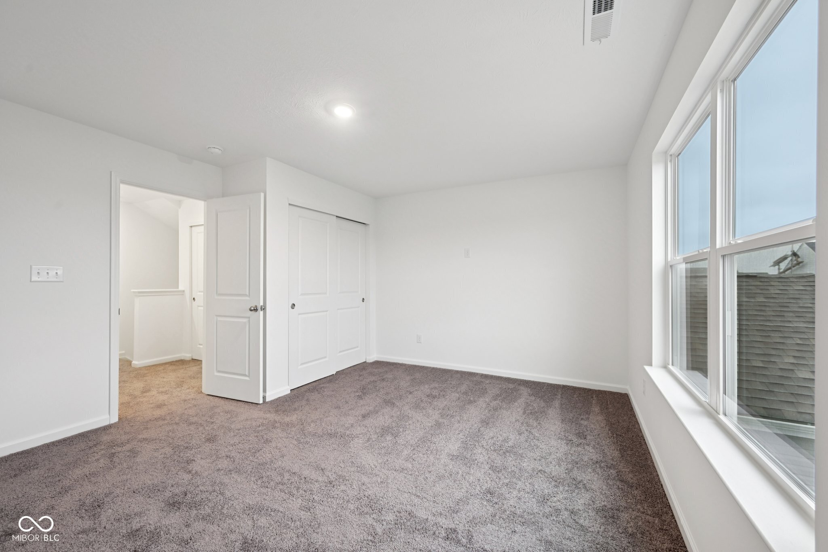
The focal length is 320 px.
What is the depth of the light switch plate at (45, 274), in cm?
238.4
